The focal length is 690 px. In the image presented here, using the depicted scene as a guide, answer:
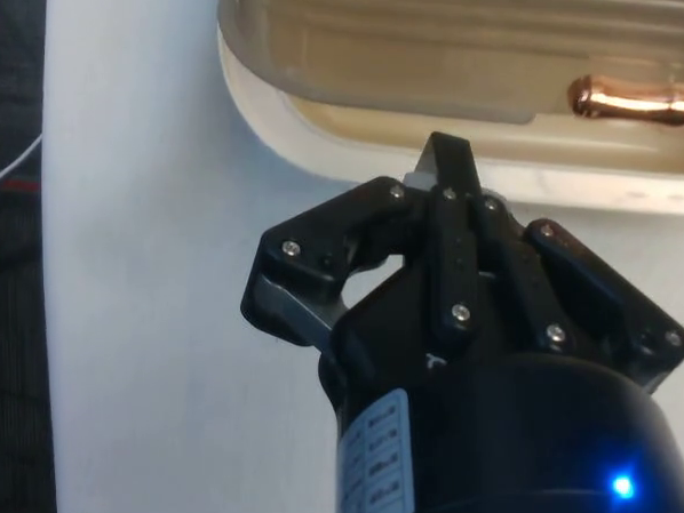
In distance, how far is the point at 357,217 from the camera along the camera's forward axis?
6.83 inches

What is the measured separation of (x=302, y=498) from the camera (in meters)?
0.555

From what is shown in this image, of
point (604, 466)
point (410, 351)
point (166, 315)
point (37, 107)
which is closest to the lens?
point (604, 466)

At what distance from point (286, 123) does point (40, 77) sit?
3.874 ft

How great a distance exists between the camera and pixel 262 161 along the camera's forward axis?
50.1 centimetres

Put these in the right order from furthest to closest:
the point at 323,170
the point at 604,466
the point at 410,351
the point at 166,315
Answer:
the point at 166,315, the point at 323,170, the point at 410,351, the point at 604,466

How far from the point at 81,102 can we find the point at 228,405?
249 mm

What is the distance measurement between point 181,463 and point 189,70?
304 millimetres

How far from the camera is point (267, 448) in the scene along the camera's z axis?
0.550 metres

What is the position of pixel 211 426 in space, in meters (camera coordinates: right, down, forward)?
(-0.103, 0.135, 0.550)

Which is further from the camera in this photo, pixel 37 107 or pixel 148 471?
pixel 37 107

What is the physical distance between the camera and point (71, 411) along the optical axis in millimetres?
558

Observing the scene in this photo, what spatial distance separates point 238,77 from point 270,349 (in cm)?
25.1

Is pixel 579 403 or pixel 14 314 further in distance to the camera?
pixel 14 314

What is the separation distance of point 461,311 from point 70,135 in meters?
0.441

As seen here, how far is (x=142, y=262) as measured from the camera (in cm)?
52.6

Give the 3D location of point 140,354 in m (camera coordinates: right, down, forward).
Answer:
(-0.156, 0.076, 0.543)

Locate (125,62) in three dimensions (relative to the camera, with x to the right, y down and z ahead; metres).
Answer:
(-0.151, -0.135, 0.493)

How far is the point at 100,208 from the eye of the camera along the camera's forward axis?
0.519 metres

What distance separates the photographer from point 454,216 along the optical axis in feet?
0.564

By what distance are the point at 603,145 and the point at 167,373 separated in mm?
355

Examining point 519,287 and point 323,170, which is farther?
point 323,170

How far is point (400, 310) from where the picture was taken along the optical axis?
14.8 cm
